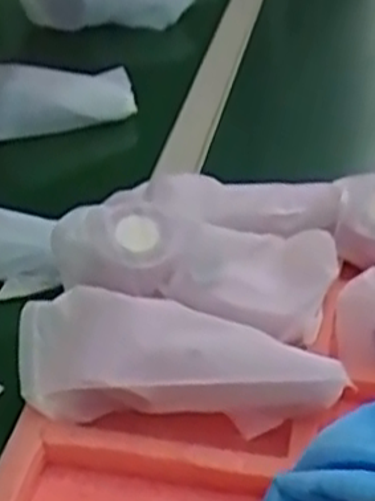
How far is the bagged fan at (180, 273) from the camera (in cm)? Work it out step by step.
Edges: (53, 227), (325, 293)
Actual size ≈ 18.8 cm
Apparent size = sqrt((325 - 53)^2 + (293 - 227)^2) = 280 px
Focal length ≈ 890 px
Distance from the camera = focal length * actual size / apparent size = 890 * 18.8 / 280 = 59.8 cm
